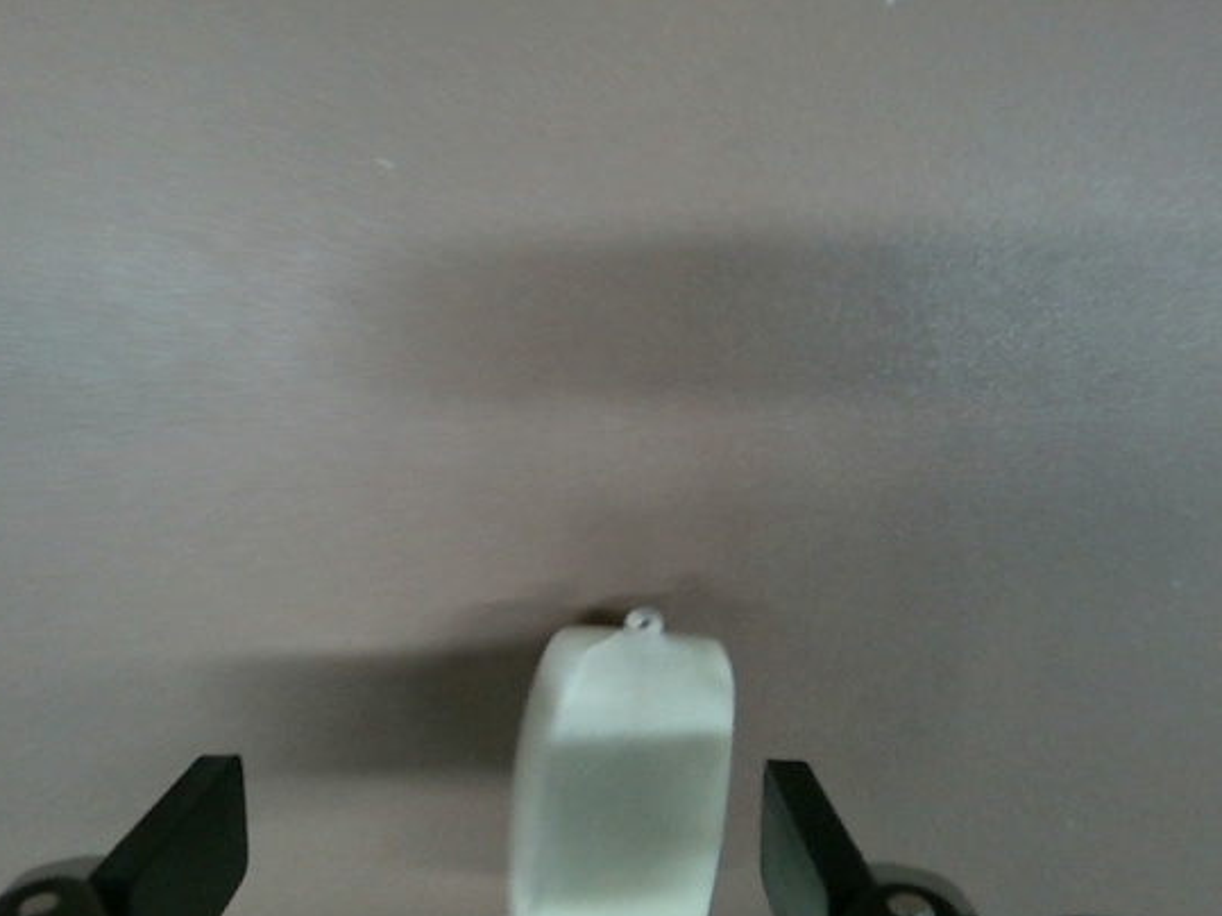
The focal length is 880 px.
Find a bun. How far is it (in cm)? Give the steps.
Location: (629, 812)
Edge pixels: (513, 789), (726, 809)
Apparent size = √((726 − 513)² + (809 − 789)²) = 214 px
True size ≈ 4.0 cm
Depth = focal length × true size / apparent size = 880 × 4.0 / 214 = 16.4 cm
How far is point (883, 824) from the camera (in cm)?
19.8
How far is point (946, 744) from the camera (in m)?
0.196
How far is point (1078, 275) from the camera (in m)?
0.179
